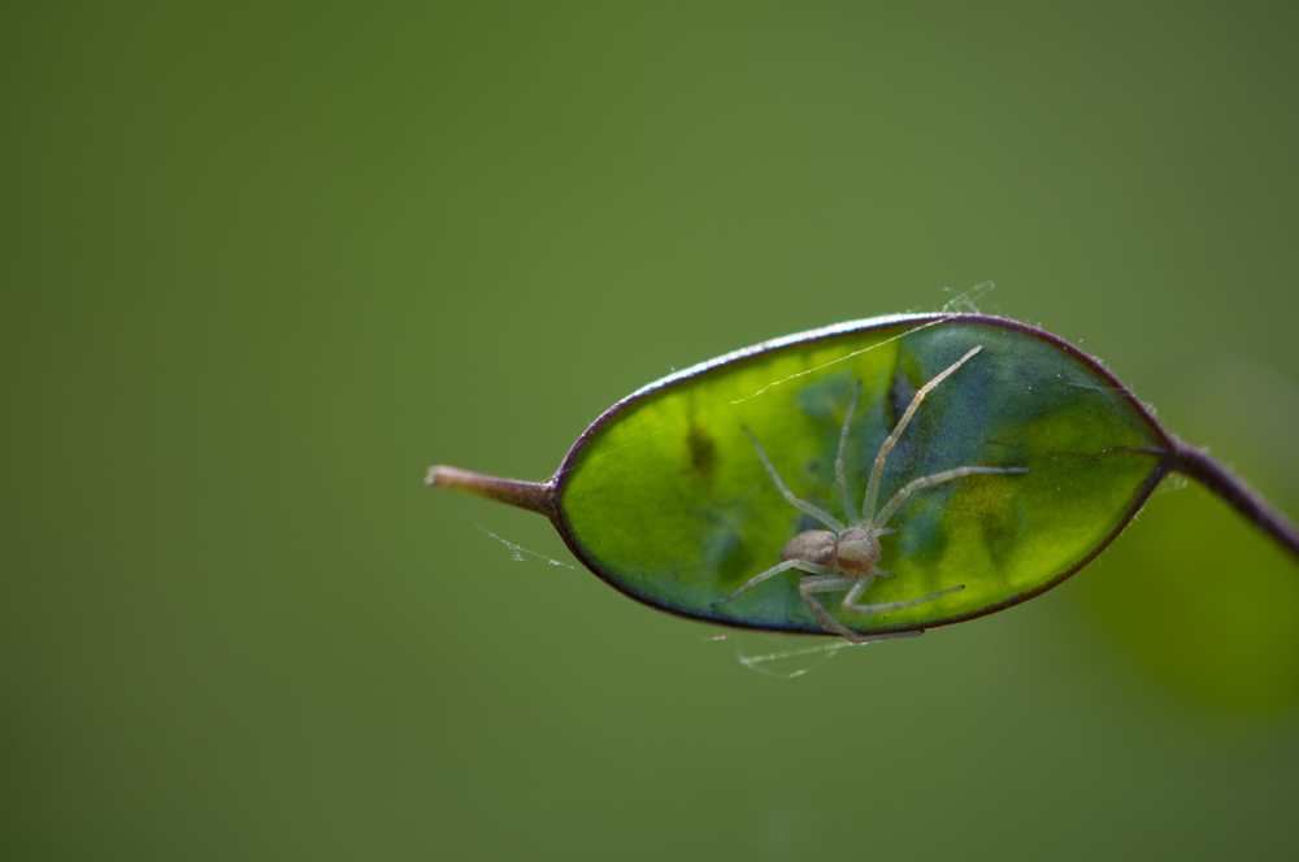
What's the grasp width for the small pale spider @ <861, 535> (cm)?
1.8 cm

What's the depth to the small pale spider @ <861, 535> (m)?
0.073 m

